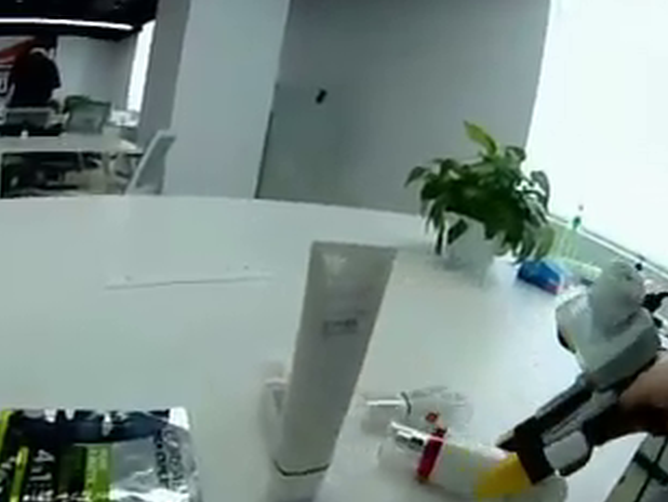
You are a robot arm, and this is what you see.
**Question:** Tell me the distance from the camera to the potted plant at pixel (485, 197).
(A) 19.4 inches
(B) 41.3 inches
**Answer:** B

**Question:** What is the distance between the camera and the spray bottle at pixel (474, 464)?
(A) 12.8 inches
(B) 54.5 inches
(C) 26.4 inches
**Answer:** A

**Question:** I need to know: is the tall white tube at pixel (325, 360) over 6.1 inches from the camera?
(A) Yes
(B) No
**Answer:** A

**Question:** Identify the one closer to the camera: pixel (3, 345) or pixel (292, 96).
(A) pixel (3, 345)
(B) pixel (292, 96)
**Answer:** A

